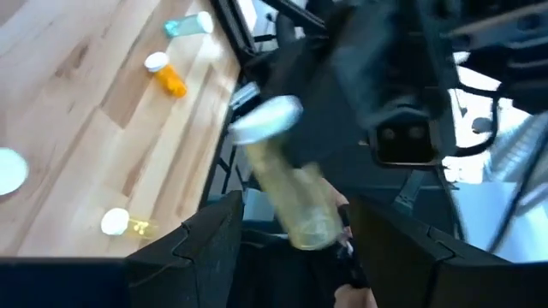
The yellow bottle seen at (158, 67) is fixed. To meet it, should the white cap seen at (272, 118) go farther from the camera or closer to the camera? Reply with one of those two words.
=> farther
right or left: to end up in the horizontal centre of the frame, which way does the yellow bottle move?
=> right
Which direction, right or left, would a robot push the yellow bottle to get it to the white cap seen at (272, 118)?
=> right
